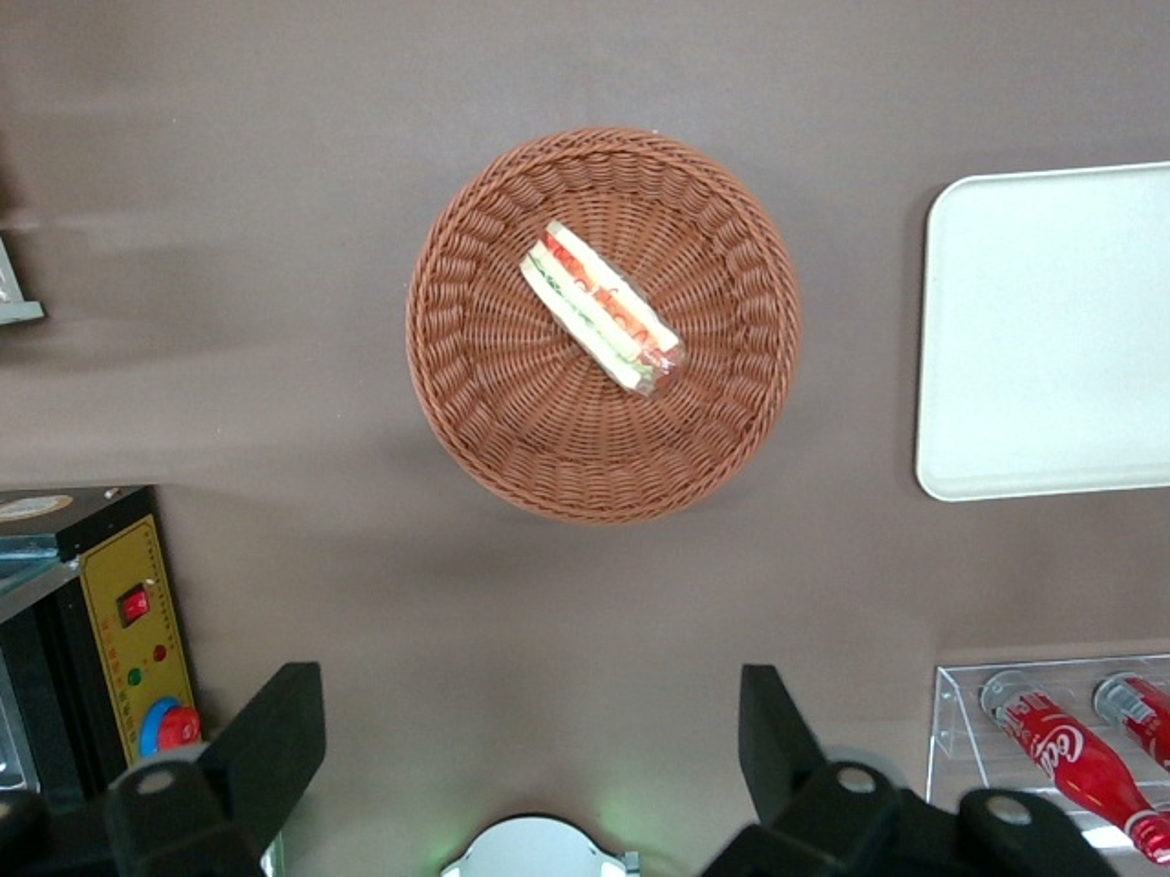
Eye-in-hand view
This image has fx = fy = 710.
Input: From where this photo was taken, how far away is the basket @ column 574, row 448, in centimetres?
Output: 59.4
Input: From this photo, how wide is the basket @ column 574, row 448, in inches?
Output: 11.4
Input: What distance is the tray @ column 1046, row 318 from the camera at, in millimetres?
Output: 577
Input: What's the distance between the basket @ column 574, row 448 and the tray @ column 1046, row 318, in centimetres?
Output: 40.2
